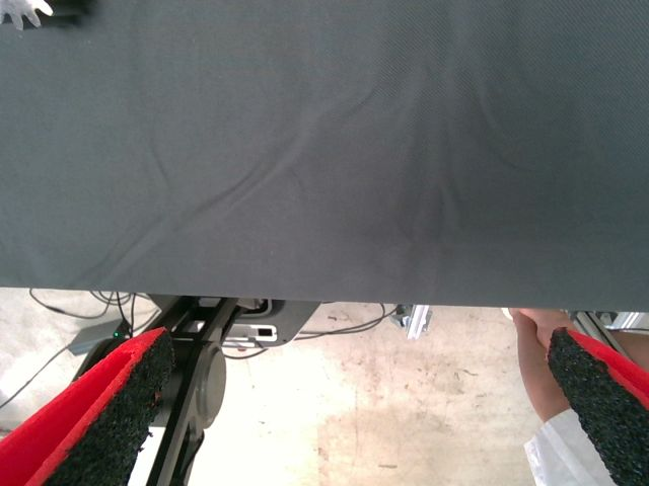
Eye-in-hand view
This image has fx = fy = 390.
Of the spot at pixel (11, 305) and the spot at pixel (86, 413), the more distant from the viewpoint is the spot at pixel (11, 305).
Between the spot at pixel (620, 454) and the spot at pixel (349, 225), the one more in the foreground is the spot at pixel (620, 454).
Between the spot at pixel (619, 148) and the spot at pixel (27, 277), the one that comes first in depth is the spot at pixel (619, 148).
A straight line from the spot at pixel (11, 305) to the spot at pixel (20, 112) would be 177 cm long.
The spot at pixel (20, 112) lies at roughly 21 cm from the camera.
